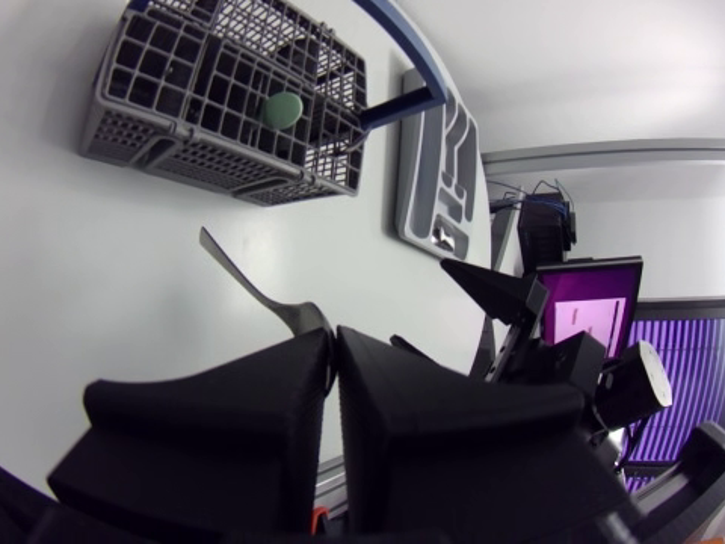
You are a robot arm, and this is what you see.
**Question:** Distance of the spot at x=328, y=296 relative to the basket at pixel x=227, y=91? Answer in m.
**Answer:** 0.295 meters.

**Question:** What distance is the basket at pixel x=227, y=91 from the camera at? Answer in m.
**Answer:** 0.179 meters.

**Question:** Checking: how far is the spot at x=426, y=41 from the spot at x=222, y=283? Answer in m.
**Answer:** 0.758 meters.

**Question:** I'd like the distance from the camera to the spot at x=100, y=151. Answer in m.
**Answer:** 0.189 meters.

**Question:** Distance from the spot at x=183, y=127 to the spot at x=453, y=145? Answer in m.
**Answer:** 0.671 meters.

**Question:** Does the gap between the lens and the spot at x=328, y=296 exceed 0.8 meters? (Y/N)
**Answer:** N.

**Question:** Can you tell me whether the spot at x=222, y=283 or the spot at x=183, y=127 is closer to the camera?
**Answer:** The spot at x=183, y=127.

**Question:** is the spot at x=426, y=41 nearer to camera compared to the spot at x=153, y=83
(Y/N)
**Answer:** N.

